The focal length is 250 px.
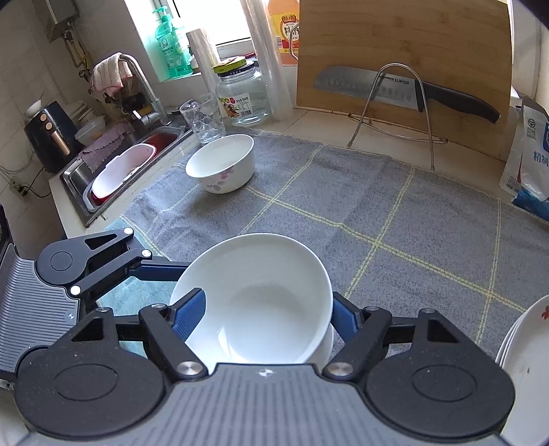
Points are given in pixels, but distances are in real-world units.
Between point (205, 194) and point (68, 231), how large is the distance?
39.0 centimetres

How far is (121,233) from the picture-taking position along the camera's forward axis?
179mm

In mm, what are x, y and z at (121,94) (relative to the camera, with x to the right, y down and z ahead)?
(-650, -629, 885)

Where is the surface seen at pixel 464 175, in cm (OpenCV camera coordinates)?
(30.1, -8.9, 29.3)

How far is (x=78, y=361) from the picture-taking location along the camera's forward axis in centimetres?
4.6

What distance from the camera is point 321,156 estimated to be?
381mm

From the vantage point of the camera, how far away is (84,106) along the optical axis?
41.58 inches

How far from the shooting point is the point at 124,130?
0.945 meters

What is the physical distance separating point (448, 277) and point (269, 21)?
495 millimetres

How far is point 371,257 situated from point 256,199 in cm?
18.2

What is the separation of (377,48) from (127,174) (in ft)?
2.309

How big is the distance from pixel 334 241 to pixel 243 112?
37.0 centimetres

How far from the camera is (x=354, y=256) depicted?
265 millimetres

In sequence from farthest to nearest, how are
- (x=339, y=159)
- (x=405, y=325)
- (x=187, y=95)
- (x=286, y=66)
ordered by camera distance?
1. (x=187, y=95)
2. (x=286, y=66)
3. (x=339, y=159)
4. (x=405, y=325)

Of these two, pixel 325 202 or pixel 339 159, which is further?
pixel 339 159

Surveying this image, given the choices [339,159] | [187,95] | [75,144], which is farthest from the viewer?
[75,144]

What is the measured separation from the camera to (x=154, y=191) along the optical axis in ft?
1.462

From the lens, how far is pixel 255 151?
1.453ft

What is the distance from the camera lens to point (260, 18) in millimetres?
341

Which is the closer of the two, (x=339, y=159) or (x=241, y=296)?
(x=241, y=296)

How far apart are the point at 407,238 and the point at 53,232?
2.081m

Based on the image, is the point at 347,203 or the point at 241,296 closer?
the point at 241,296

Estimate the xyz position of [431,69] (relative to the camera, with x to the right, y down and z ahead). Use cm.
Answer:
(23.1, -23.0, 24.2)
